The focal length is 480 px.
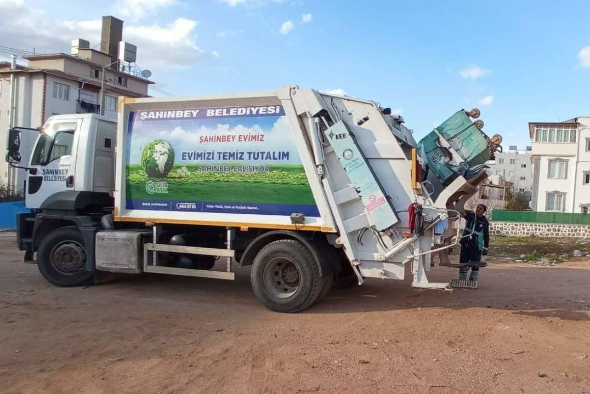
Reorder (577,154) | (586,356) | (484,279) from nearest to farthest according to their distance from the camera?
1. (586,356)
2. (484,279)
3. (577,154)

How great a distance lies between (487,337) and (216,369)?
3.13 metres

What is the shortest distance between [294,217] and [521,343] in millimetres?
3086

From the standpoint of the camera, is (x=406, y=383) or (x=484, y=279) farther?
(x=484, y=279)

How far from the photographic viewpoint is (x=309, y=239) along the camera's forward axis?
6555mm

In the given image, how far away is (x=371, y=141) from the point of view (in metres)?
6.31

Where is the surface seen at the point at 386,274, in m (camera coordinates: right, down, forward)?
(1.20, 1.02, 6.29)

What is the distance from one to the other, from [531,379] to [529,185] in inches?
3287

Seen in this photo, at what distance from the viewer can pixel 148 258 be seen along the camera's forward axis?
7570 mm

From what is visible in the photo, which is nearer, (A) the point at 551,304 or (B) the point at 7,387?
(B) the point at 7,387

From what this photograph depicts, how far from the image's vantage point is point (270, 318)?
6.32m

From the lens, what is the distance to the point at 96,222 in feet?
26.1

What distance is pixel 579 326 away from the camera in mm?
6176

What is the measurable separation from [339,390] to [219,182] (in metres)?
3.81

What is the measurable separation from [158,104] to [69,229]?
105 inches

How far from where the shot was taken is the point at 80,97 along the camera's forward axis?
41375mm

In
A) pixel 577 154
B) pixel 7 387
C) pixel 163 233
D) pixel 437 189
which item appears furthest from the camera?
pixel 577 154

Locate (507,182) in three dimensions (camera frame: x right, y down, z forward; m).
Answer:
(20.90, -1.40, 47.47)

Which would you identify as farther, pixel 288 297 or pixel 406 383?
pixel 288 297

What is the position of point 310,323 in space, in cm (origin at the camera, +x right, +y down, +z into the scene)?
(20, 160, 609)

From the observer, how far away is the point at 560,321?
6402 millimetres

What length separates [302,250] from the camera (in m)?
6.45

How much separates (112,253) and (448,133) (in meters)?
5.39
